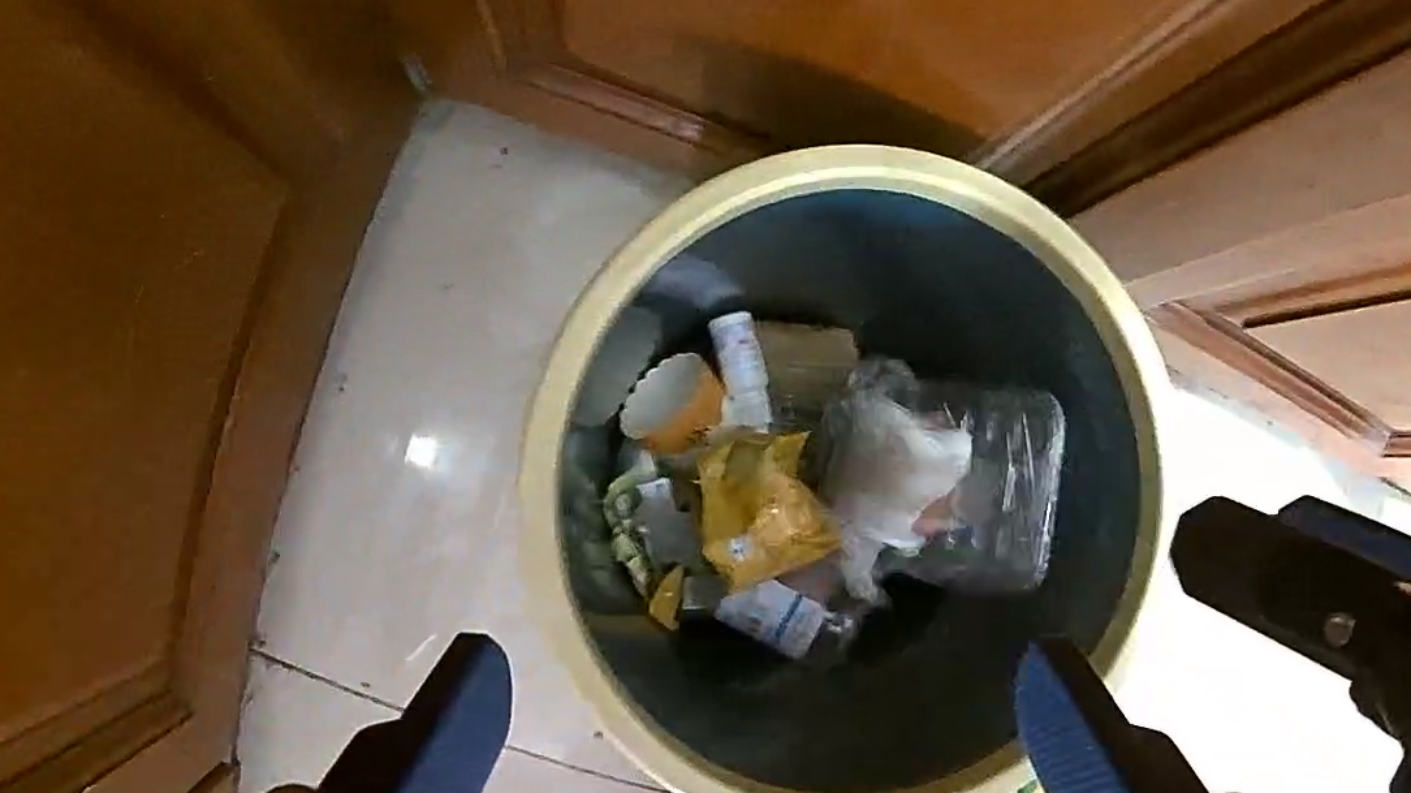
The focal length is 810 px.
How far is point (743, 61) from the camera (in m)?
0.30
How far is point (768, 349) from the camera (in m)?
0.37
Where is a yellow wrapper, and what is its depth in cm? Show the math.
Location: (760, 524)
Endpoints: (737, 433), (780, 574)
Size in the image = √((780 - 737)² + (574 - 433)²) = 147 px
Real size ≈ 6.4 cm
Depth = focal length · real size / size in the image = 810 · 6.4 / 147 = 35.3 cm
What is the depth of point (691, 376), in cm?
35.8
